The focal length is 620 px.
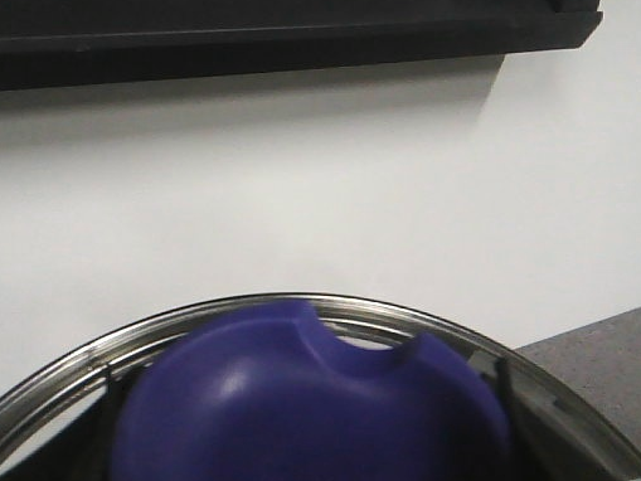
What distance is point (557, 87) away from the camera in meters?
0.513

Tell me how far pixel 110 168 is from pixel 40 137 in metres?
0.040

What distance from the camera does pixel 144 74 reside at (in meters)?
0.288

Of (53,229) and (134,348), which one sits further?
(53,229)

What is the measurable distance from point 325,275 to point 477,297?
0.565ft

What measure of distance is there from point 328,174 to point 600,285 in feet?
1.230

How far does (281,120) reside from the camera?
1.325 feet

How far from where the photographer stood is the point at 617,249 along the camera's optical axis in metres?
0.649

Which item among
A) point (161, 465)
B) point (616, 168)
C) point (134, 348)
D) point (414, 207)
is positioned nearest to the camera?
point (161, 465)

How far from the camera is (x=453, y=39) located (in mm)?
364

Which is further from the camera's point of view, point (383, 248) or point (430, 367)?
point (383, 248)

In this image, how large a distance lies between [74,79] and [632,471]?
0.263m

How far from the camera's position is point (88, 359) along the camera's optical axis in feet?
0.546

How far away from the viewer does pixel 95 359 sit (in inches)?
6.53

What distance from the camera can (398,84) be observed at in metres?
0.438

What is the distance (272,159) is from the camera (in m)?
0.412

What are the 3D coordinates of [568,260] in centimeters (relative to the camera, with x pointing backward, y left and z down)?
(-61.4, -24.3, 1.9)

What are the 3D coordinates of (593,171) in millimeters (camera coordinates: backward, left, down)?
(-576, -251, -63)

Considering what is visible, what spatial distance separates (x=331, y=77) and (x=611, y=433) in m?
0.345

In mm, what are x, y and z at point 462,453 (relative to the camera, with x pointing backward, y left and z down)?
(-96, -22, 33)

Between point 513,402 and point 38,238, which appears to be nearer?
point 513,402

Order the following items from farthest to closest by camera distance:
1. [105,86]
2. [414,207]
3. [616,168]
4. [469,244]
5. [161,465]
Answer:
1. [616,168]
2. [469,244]
3. [414,207]
4. [105,86]
5. [161,465]

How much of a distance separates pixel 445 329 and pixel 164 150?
0.240 metres
